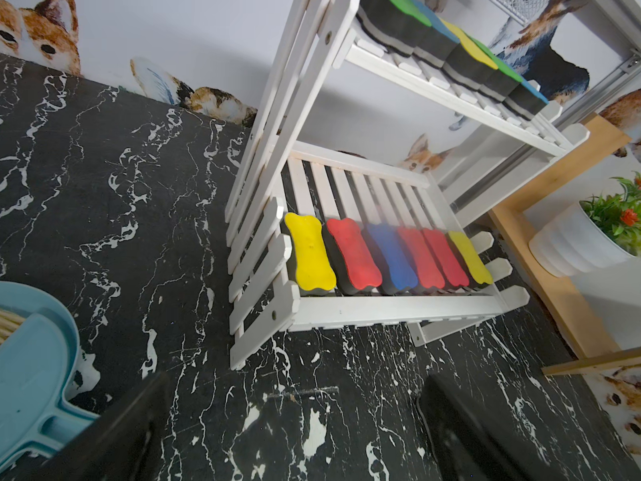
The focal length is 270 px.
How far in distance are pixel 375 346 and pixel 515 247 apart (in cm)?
43.6

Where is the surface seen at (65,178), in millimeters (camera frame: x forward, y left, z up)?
(304, 315, 72)

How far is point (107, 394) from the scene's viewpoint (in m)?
0.23

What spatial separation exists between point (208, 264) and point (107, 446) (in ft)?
0.97

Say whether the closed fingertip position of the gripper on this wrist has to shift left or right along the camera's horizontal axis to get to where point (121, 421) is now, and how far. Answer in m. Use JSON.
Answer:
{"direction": "left", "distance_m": 0.041}

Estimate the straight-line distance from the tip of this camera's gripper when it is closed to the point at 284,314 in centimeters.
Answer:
8.9

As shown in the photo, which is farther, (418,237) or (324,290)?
(418,237)

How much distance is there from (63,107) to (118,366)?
1.172 ft

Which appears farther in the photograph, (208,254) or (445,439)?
(208,254)

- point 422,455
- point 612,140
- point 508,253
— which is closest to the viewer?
point 422,455

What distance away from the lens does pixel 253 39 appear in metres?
0.43

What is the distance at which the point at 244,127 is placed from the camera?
542 millimetres

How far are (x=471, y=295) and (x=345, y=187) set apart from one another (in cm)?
18.5

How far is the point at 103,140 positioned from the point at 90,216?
12.7cm

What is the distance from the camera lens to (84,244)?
279 millimetres

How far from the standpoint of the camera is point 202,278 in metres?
0.32

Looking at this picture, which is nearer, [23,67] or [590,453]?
[23,67]

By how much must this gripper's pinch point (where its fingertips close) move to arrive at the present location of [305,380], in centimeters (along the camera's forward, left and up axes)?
(22.5, 1.1, -10.7)

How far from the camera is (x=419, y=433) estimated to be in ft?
1.17

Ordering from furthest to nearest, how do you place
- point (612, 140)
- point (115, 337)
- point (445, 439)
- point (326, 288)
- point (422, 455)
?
point (612, 140) → point (422, 455) → point (115, 337) → point (326, 288) → point (445, 439)

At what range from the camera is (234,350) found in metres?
0.28

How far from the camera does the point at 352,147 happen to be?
2.146 feet

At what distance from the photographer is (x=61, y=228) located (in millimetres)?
275

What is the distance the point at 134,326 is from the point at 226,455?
149 millimetres

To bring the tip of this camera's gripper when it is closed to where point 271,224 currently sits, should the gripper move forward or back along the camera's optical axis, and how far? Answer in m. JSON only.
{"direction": "forward", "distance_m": 0.124}

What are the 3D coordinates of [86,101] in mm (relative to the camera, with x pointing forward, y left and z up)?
(374, 355, 198)

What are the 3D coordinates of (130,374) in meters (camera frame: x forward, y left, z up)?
(0.243, 0.180, -0.119)
